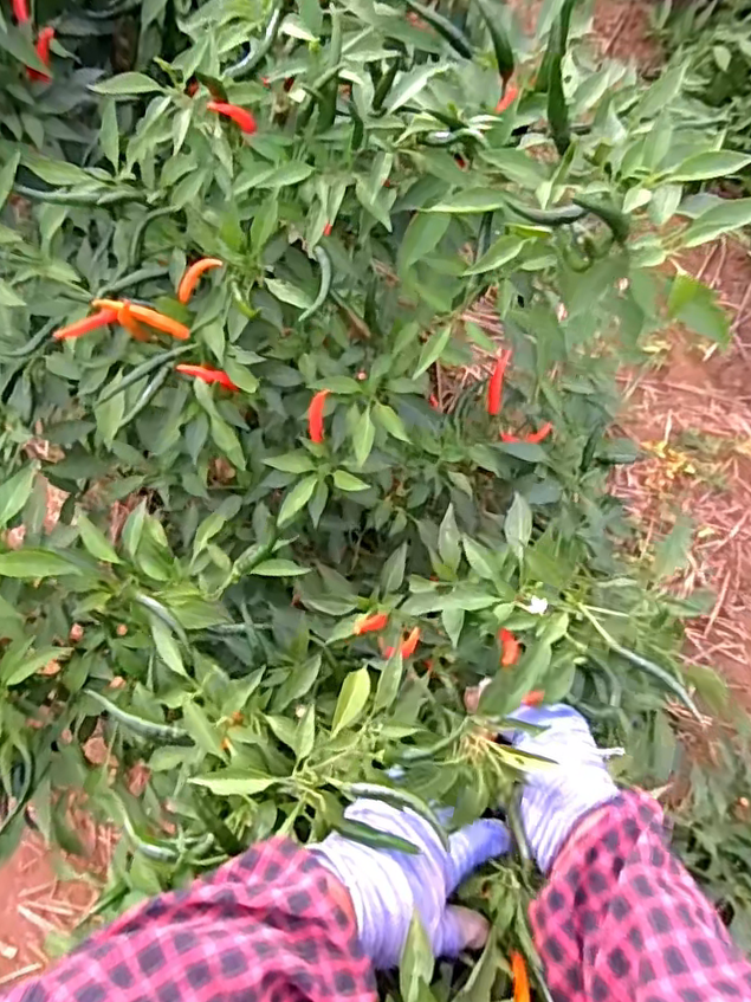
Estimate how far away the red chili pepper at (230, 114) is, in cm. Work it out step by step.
Edge pixels: (210, 101), (255, 132)
Physical size ≈ 3.8 cm
Size in the image = √((255 − 210)² + (132 − 101)²) = 55 px
Focal length ≈ 690 px
Distance = focal length × physical size ÷ size in the image = 690 × 3.8 ÷ 55 = 47.7 cm
